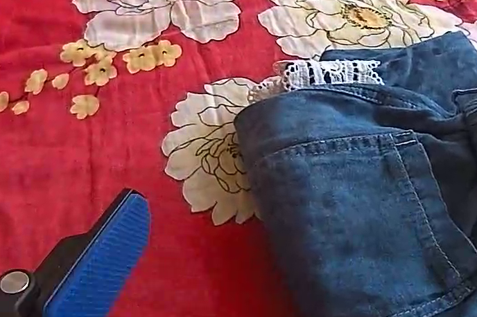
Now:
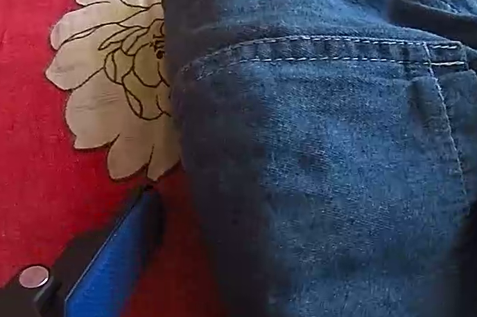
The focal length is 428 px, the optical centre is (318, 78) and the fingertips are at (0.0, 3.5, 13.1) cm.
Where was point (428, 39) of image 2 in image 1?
[392, 132]
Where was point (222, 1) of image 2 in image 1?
[274, 124]
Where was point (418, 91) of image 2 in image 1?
[387, 160]
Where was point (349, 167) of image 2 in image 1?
[348, 204]
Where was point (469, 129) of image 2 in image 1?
[421, 174]
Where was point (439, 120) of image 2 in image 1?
[400, 173]
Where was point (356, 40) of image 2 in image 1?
[350, 139]
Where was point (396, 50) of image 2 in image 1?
[373, 141]
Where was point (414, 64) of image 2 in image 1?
[384, 146]
